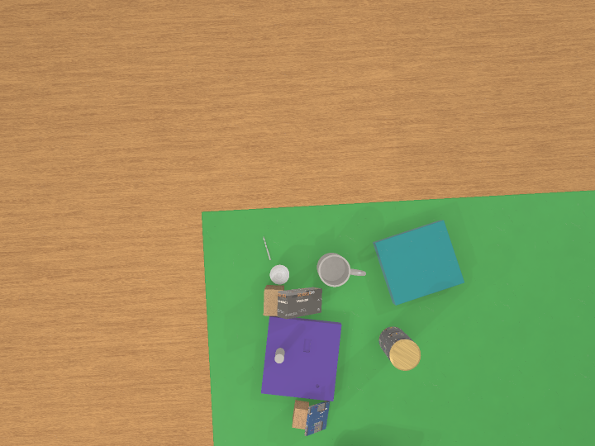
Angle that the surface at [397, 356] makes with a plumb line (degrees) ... 89
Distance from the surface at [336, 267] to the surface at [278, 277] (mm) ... 144
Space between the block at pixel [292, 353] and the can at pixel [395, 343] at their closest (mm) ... 94
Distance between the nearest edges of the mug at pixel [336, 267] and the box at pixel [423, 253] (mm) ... 44
